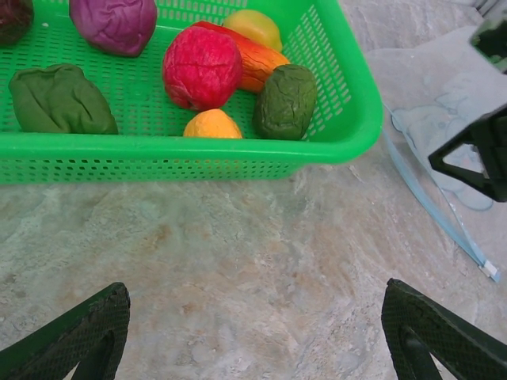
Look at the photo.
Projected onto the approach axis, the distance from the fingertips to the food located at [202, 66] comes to two hundred eight millimetres.
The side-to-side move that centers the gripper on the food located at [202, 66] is forty-four millimetres to the left.
